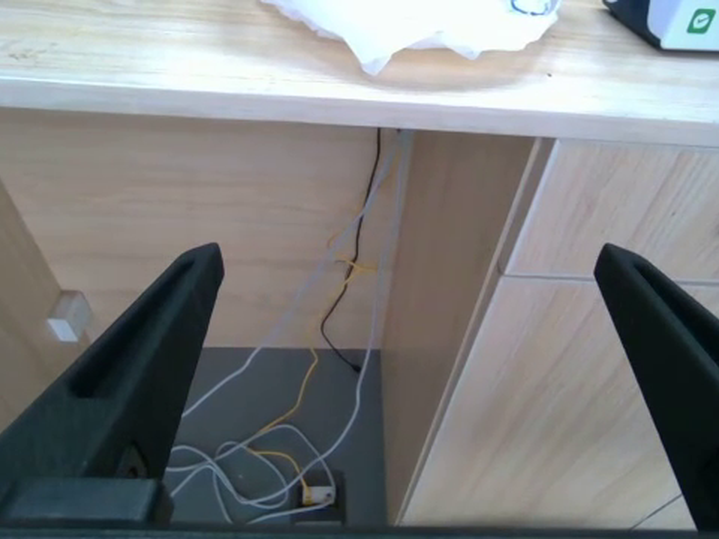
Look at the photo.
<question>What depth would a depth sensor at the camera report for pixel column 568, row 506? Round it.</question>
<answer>81 cm</answer>
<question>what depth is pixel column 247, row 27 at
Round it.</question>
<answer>39 cm</answer>
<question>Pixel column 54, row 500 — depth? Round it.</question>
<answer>6 cm</answer>
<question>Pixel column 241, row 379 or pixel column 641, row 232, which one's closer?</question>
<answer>pixel column 641, row 232</answer>
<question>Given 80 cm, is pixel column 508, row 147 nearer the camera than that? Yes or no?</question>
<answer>yes</answer>
